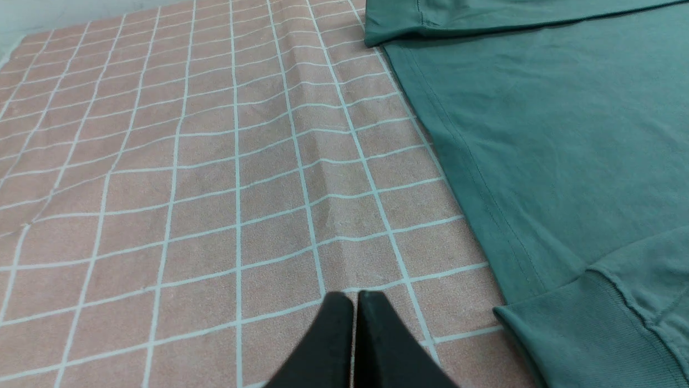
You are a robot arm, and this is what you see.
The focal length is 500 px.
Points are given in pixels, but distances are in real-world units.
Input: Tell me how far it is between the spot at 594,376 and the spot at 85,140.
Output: approx. 42.3 centimetres
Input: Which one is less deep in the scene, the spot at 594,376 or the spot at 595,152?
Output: the spot at 594,376
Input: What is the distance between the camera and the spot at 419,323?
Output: approx. 25.2 centimetres
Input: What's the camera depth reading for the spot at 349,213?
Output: approx. 31.8 centimetres
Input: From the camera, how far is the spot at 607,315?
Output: approx. 23.3 centimetres
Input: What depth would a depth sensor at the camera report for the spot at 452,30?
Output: approx. 47.8 centimetres
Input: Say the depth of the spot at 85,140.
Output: approx. 44.2 centimetres
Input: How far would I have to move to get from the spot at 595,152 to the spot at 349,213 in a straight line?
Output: approx. 16.6 centimetres
